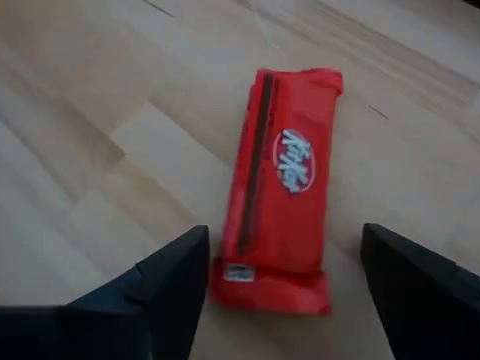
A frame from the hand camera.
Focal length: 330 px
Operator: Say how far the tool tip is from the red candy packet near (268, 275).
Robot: Distance is 15 millimetres.
